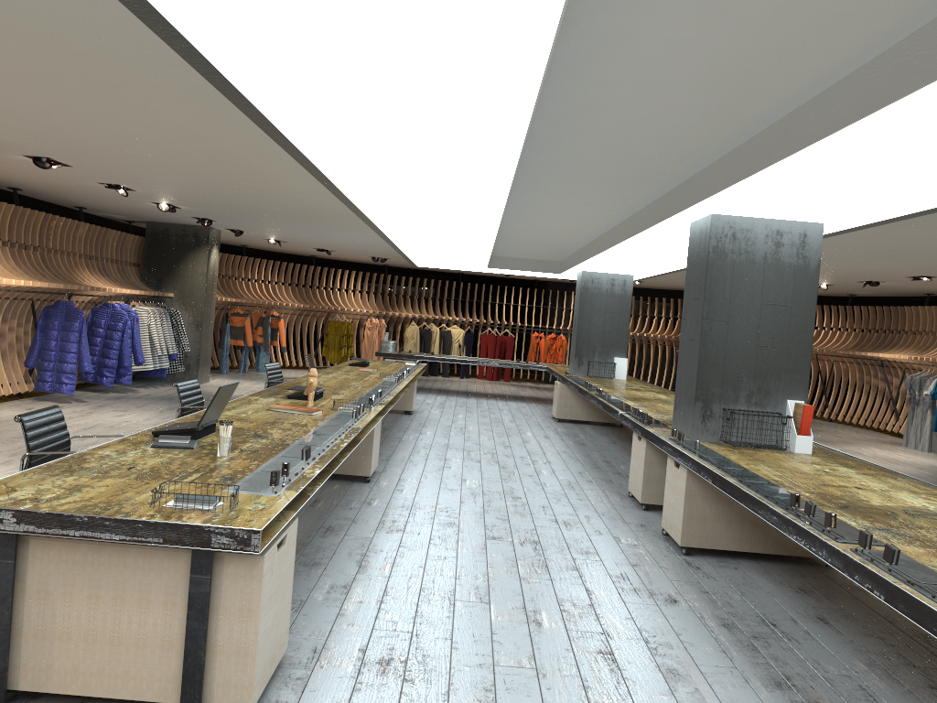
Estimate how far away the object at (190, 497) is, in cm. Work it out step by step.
Endpoints: (151, 496), (238, 496)
Actual size: about 33.1 cm
Apparent size = 238 - 151 = 87 px
Focal length: about 810 px
Depth = focal length * actual size / apparent size = 810 * 33.1 / 87 = 308.2 cm
